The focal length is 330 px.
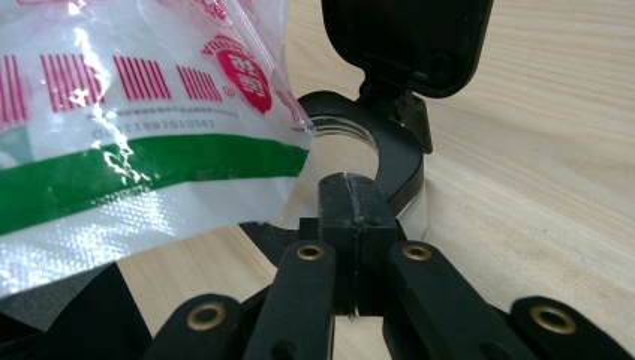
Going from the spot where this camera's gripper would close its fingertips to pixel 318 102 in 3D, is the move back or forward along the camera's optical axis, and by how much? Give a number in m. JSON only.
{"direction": "forward", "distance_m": 0.041}

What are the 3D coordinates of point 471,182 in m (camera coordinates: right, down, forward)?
(0.093, 0.001, 0.196)

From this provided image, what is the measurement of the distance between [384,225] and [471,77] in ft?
0.21

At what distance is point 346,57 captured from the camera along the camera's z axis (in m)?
0.15

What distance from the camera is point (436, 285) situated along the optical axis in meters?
0.06

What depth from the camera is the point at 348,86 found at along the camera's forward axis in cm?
27.5

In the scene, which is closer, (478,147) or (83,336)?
(478,147)

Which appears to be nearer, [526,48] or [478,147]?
[478,147]

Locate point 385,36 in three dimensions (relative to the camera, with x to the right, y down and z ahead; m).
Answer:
(0.027, -0.056, 0.127)

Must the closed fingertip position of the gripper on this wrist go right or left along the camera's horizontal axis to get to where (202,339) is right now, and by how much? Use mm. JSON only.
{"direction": "left", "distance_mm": 26}

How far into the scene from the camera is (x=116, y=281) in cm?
30.5

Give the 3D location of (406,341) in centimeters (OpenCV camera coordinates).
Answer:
(1.9, 3.3, 6.7)

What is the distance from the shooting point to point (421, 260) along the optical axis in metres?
0.07

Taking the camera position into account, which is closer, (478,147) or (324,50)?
(478,147)

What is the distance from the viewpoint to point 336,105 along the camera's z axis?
5.87 inches

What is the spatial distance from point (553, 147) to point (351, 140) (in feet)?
0.43

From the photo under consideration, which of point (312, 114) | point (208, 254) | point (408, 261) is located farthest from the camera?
point (208, 254)

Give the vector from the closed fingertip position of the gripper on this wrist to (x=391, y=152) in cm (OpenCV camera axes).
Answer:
(2.0, -1.7, 1.4)

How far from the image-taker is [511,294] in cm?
15.8

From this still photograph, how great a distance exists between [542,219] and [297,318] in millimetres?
172

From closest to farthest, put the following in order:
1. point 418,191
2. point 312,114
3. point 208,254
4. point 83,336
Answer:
point 418,191, point 312,114, point 208,254, point 83,336

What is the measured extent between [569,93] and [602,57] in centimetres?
3.8

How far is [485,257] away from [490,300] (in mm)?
22

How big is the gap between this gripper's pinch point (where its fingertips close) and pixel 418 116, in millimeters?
69

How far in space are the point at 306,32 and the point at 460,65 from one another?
26.9 centimetres

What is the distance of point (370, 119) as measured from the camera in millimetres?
139

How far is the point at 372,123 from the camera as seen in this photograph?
138mm
